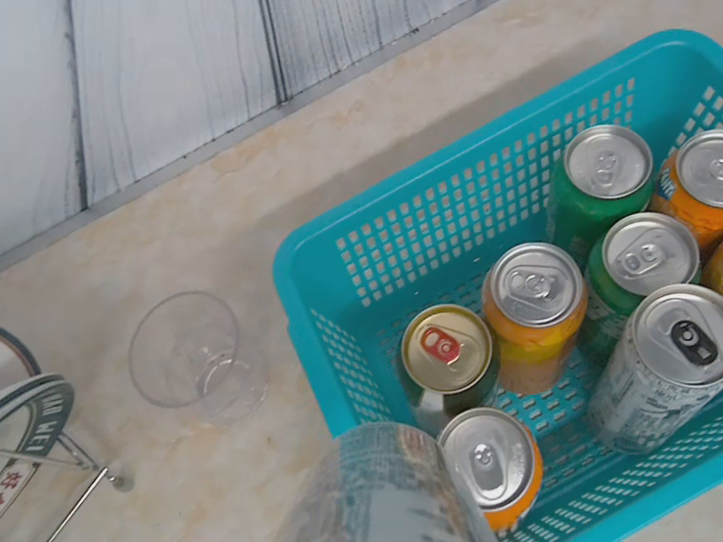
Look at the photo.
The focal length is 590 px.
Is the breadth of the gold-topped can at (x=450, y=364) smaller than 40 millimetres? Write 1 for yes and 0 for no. 0
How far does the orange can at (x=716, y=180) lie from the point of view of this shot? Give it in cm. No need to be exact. 36 centimetres
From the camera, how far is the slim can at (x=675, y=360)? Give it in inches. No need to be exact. 12 inches
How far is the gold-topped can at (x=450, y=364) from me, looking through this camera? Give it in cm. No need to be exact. 35 centimetres
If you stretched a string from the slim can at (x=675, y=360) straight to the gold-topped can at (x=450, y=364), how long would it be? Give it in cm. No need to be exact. 12 centimetres
